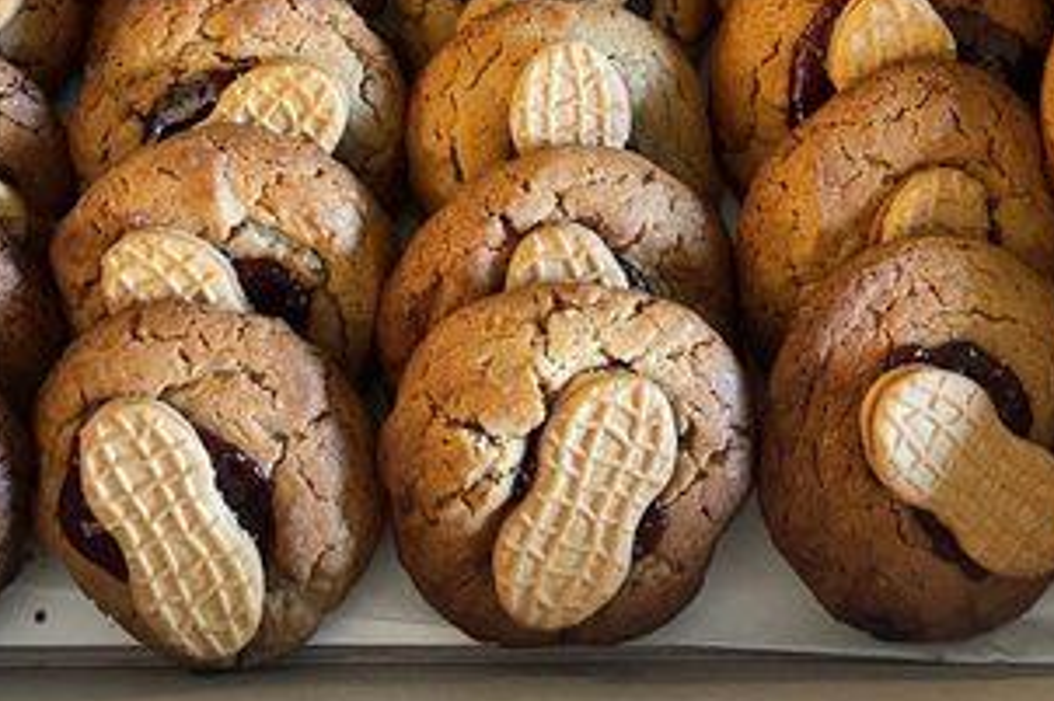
### Checking: how far is the cookie @ [923, 441] from my camera right now?
[a] 18 cm
[b] 34 cm
[c] 10 cm
[d] 64 cm
[d]

### Checking: how far is pixel [1017, 336] from my camera right now?
[a] 66 cm
[b] 39 cm
[a]

### Checking: how far is pixel [291, 486] from my camera right now?
[a] 64 cm
[b] 14 cm
[c] 23 cm
[d] 39 cm
[a]

### Checking: how far is pixel [329, 479] from my camera right now?
[a] 65 cm
[b] 109 cm
[c] 183 cm
[d] 39 cm
[a]

